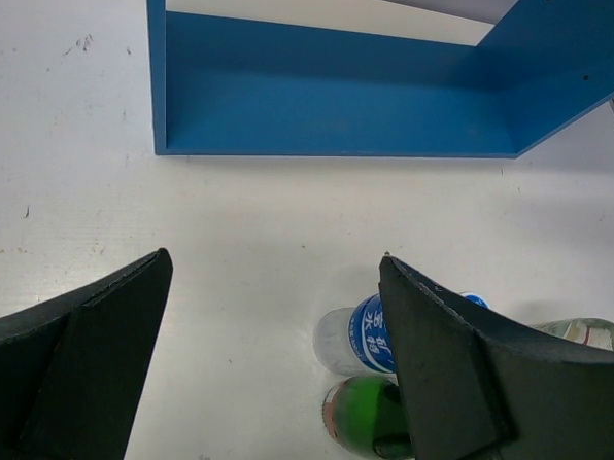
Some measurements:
fingertips to the green bottle: 9 inches
